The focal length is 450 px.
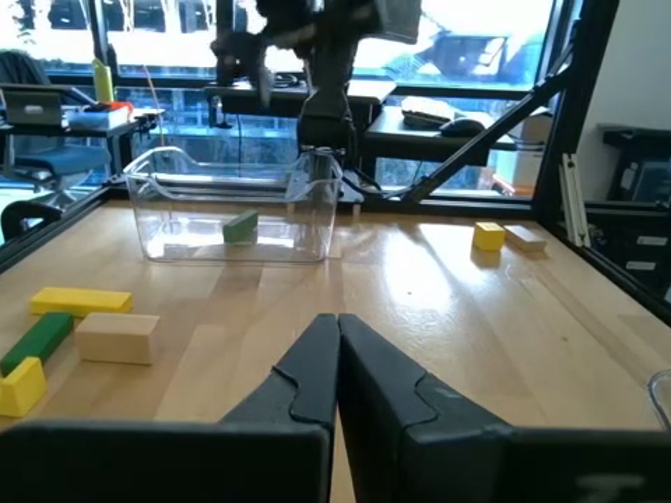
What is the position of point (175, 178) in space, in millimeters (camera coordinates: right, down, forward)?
(-198, -90, 541)

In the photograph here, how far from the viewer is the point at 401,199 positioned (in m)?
0.778

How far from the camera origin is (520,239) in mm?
676

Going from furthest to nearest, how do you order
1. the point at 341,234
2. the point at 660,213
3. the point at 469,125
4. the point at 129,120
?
the point at 129,120 > the point at 469,125 > the point at 660,213 > the point at 341,234

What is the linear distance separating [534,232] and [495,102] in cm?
320.7

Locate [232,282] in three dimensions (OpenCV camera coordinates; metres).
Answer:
(-0.119, 0.036, 0.510)

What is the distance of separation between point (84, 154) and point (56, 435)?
10.865 ft

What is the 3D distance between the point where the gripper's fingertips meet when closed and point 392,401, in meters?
0.045

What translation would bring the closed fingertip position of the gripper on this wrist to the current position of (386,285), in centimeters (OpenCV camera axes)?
(5.8, 2.0, 42.5)

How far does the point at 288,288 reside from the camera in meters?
0.506

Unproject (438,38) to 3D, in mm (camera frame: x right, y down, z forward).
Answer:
(745, -1570, 3408)

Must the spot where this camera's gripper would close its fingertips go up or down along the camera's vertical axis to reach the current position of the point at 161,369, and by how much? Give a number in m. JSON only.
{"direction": "down", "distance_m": 0.077}

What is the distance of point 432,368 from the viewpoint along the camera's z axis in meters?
0.396

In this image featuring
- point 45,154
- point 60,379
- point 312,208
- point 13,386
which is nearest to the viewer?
point 13,386

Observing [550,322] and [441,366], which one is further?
[550,322]

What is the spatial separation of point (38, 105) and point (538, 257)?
2.060 m

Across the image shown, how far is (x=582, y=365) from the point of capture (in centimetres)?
42.1

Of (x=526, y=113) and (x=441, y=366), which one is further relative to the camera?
(x=526, y=113)

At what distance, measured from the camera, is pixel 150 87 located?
3171 mm

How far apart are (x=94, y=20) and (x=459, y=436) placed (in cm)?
378.4

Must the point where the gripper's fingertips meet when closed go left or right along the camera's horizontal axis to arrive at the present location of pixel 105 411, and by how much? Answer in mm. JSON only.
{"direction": "left", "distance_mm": 165}

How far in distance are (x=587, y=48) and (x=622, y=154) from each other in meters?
3.283

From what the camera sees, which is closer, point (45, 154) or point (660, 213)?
point (660, 213)

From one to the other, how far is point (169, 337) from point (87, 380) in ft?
0.267

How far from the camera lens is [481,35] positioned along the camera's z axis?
3.428 meters

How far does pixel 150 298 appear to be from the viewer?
46.1cm

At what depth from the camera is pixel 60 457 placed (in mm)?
33
